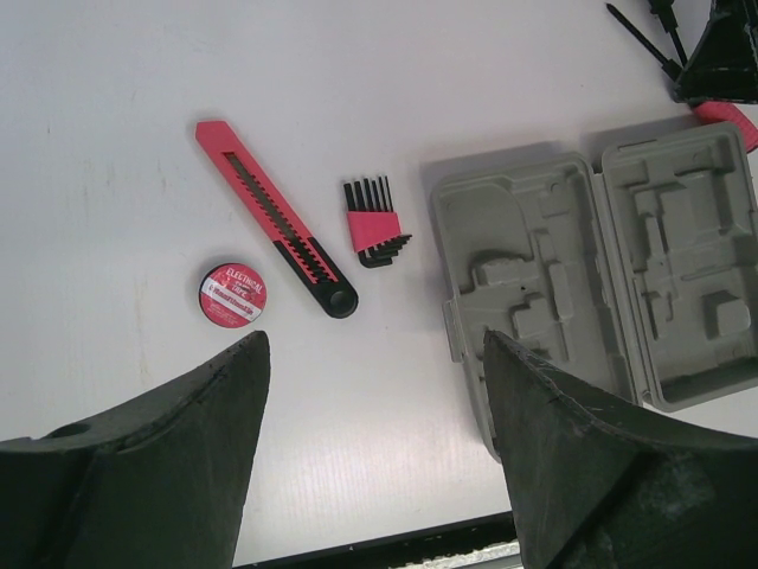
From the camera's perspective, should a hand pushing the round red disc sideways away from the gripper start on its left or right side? Right
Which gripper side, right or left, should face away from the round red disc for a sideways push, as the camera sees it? Right
